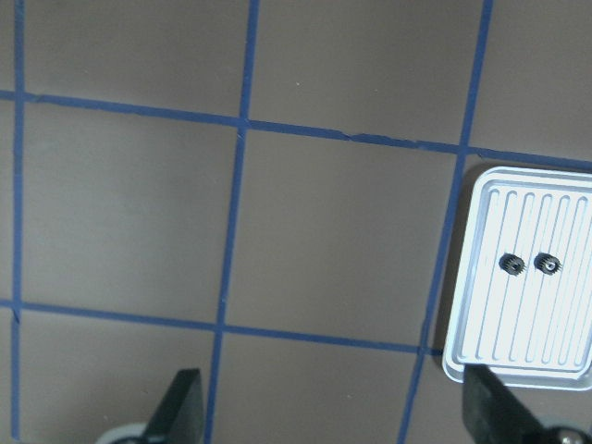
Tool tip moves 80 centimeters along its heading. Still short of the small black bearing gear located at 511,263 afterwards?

no

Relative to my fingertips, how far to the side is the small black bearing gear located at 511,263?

right: 223 millimeters

